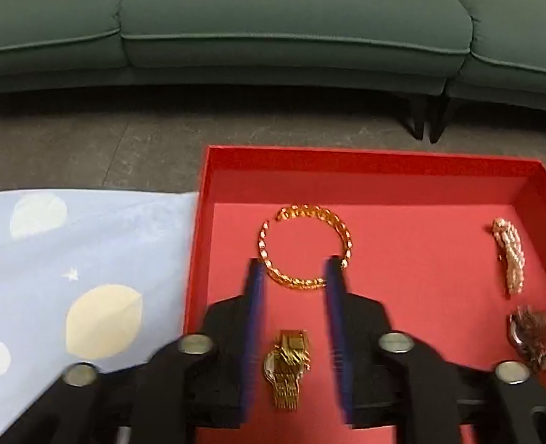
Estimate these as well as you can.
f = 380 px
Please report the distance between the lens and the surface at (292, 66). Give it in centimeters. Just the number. 66.9
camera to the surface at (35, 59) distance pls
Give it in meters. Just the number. 0.612
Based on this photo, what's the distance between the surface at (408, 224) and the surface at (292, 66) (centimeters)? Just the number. 51.8
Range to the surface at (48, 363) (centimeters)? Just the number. 17.3
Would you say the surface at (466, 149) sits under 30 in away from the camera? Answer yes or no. no
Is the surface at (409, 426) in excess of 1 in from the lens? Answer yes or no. yes
